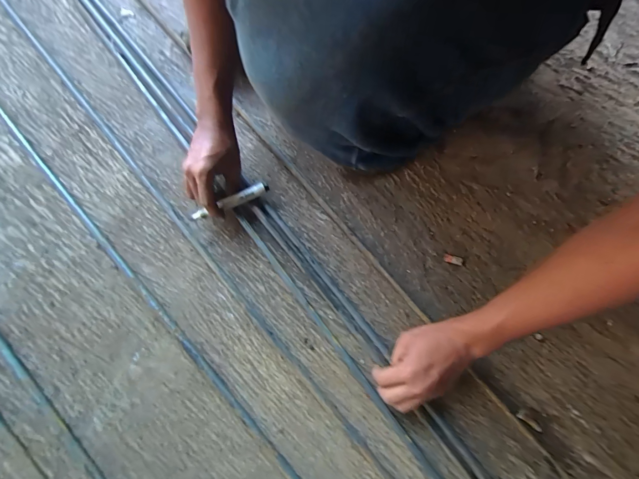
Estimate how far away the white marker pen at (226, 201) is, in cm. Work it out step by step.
Edges: (192, 220), (268, 185)
True size parallel to the image plane ≈ 12.7 cm
Size in the image = √((268 − 192)² + (220 − 185)²) = 84 px
Focal length ≈ 320 px
Distance from the camera = focal length × true size / size in the image = 320 × 12.7 / 84 = 48.4 cm
